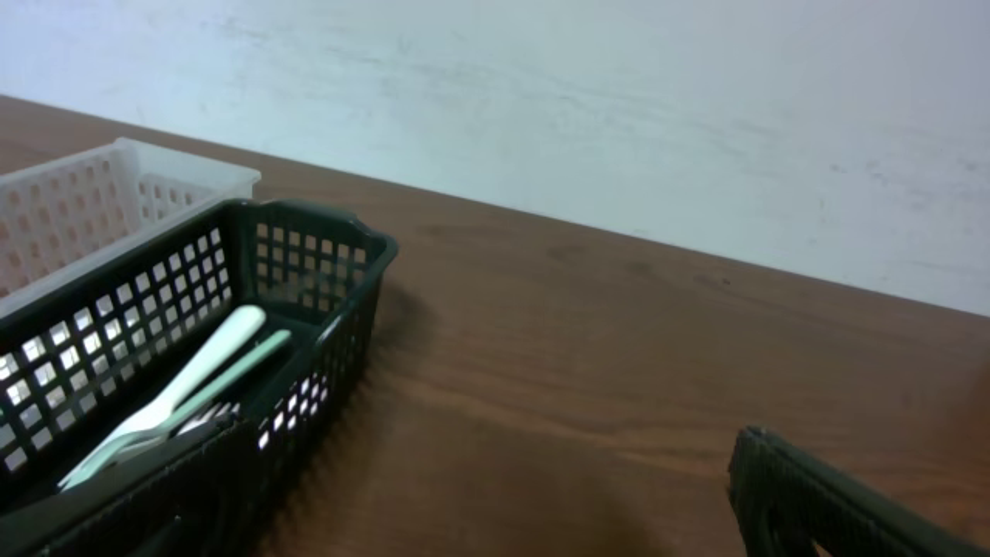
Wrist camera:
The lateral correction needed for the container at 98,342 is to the left.
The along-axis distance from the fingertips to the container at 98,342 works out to 14.4 cm.
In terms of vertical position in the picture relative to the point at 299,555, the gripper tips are further up.
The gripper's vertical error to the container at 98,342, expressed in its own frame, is 6.5 cm down.
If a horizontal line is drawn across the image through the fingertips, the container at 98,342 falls above it.
